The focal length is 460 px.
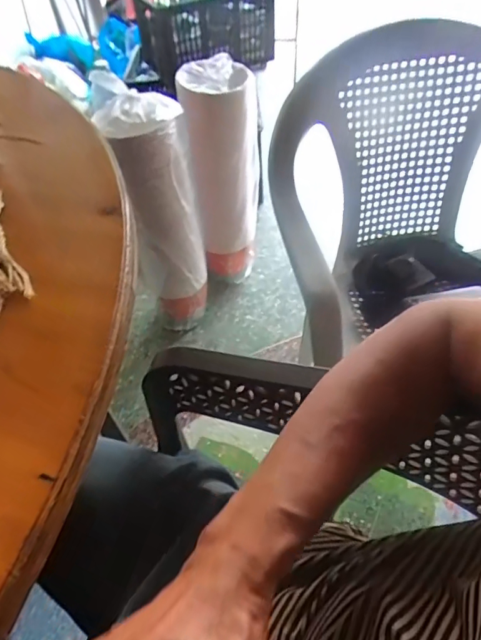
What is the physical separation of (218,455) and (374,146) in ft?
2.398

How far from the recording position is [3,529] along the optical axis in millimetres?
269

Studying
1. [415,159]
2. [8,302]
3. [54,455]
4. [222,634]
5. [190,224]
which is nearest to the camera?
[222,634]

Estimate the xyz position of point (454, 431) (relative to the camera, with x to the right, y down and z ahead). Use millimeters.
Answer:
(180, 94, 387)

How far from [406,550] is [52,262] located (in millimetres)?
368

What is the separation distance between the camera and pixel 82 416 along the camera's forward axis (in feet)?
1.038

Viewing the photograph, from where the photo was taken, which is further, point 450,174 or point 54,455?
point 450,174

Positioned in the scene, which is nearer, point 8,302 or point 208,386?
point 8,302

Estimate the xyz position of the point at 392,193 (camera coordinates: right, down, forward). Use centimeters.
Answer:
(28.7, -24.0, 87.2)

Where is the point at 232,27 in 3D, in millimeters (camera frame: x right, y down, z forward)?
(-26, -914, 1440)

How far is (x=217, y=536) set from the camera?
0.262 meters

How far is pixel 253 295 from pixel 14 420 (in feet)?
3.666

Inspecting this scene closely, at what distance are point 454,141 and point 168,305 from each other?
30.72 inches

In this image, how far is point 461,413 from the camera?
371 mm

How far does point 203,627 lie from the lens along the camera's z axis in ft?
0.699

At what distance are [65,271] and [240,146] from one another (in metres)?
0.796

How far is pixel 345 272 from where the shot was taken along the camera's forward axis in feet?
2.893

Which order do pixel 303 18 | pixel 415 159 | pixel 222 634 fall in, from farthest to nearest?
pixel 303 18, pixel 415 159, pixel 222 634

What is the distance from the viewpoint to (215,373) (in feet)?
1.470

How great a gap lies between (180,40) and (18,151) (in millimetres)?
1153

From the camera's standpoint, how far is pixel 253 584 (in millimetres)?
237

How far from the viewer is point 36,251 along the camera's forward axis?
42.2cm
